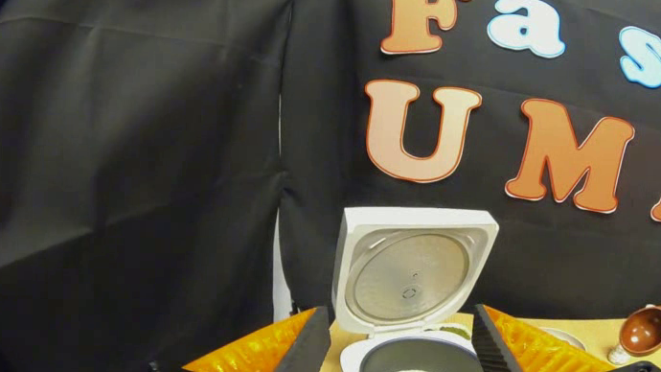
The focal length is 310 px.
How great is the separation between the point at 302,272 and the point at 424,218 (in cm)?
76.4

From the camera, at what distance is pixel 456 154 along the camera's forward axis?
74.0cm

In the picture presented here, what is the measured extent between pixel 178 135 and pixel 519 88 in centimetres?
81.7

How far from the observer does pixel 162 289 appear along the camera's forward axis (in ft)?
1.862

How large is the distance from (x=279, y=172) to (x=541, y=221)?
0.795 m

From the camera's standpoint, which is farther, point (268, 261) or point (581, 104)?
point (268, 261)

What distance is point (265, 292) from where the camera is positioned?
1.013m

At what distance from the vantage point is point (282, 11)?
0.790 metres

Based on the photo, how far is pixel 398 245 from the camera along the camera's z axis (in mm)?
350

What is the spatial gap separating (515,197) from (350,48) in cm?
67.8

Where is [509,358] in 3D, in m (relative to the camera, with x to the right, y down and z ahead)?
(0.062, 0.075, 0.083)

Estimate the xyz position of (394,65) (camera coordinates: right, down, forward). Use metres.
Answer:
(0.160, -0.378, 0.772)

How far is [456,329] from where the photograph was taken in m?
0.610

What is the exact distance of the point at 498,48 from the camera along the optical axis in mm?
646

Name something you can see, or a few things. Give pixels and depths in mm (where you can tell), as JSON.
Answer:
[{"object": "wooden spoon", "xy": [648, 328]}, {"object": "rice cooker", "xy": [410, 357], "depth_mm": 451}]

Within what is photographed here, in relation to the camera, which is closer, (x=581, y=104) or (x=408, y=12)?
(x=581, y=104)

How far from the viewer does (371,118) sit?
81.8 cm
